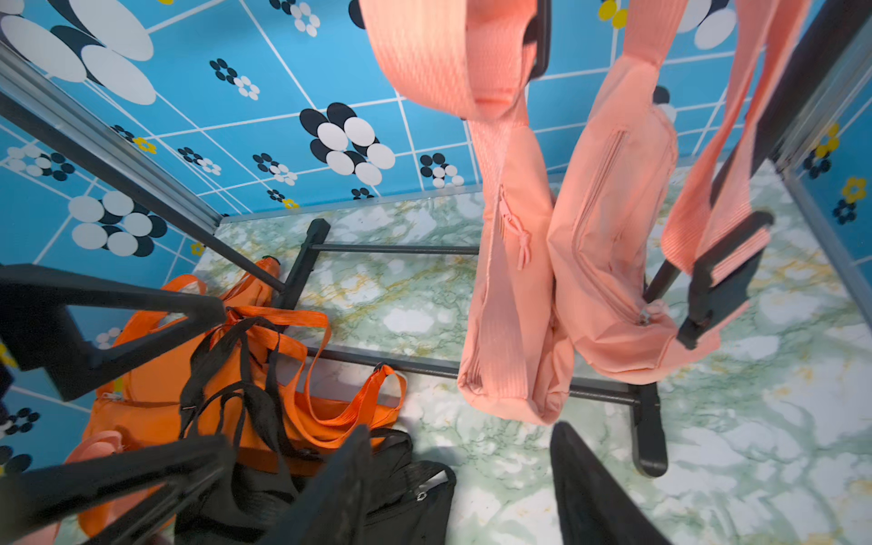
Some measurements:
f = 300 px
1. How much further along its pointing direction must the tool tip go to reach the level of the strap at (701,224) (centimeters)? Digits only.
7.8
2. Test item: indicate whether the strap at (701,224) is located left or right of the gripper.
right
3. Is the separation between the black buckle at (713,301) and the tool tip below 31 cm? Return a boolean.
true
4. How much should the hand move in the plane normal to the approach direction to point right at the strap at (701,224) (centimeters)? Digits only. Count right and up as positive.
(11.8, 4.0)
